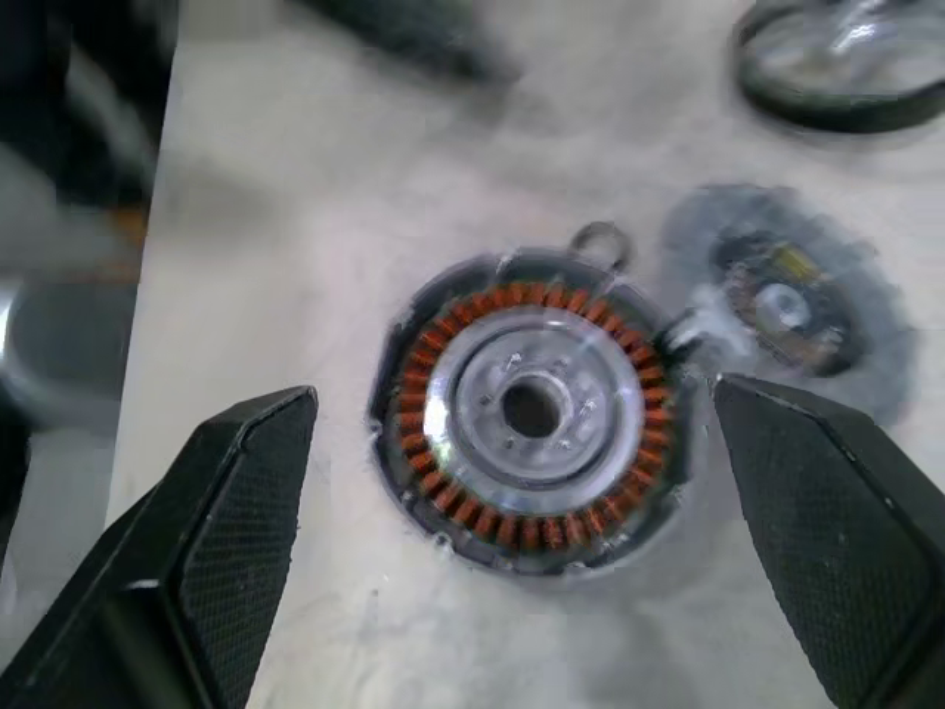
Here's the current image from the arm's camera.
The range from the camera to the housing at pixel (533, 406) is 17.2 cm.
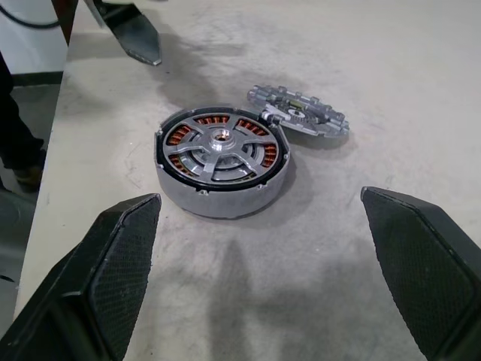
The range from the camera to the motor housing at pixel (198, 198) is 18.1 cm.
